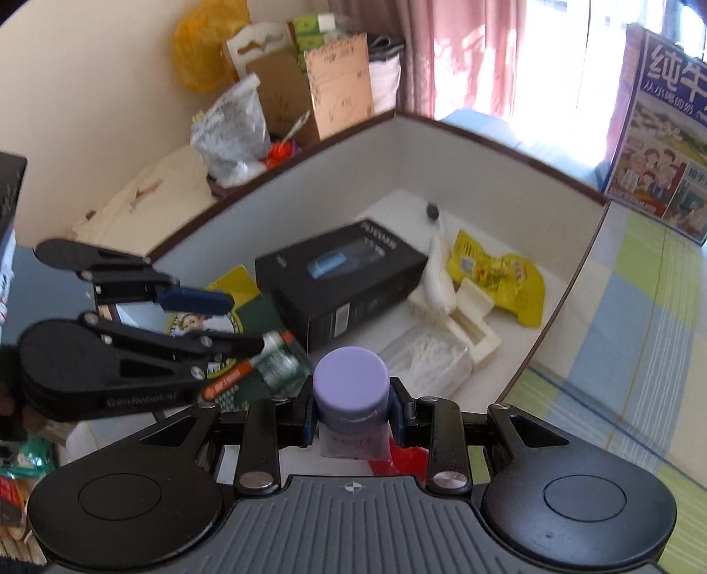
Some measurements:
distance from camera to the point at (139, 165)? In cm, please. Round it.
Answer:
Maybe 117 centimetres.
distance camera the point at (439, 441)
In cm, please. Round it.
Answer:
It's roughly 7 centimetres from the lens.
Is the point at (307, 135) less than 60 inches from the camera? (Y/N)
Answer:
Y.
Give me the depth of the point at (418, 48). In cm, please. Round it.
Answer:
I'd say 112 centimetres.
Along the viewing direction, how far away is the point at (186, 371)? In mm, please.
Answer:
The depth is 131 millimetres.
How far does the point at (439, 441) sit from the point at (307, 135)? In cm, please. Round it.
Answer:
That's roughly 112 centimetres.
